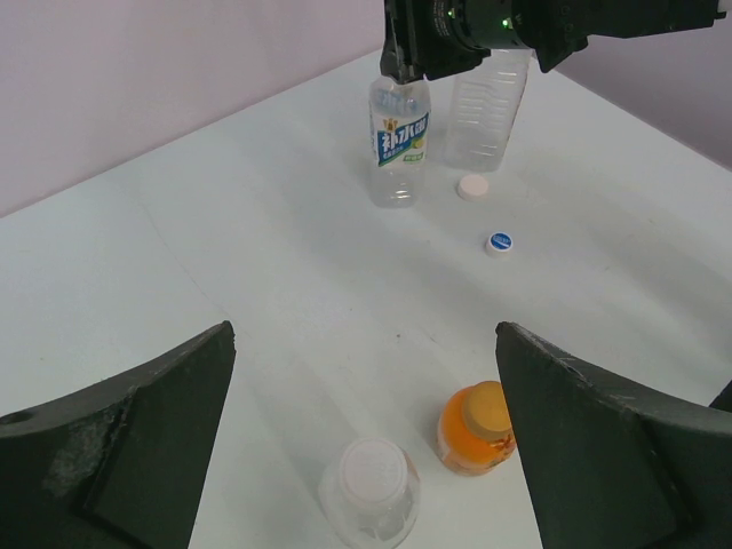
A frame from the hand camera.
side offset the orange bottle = Right: 8.4 centimetres
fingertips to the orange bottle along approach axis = 4.0 centimetres
